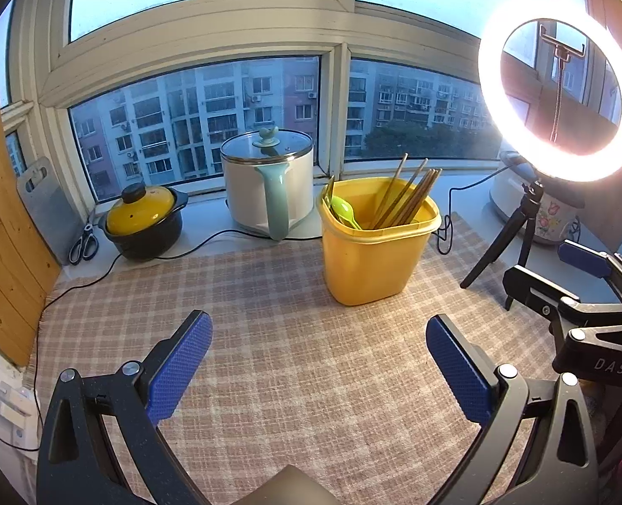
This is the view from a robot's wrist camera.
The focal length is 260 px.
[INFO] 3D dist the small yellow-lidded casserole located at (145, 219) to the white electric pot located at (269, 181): 22 centimetres
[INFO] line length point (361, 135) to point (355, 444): 66 centimetres
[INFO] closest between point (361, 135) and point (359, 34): point (359, 34)
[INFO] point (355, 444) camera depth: 22 centimetres
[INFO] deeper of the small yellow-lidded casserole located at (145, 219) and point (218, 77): point (218, 77)
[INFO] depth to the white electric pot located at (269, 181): 36 centimetres
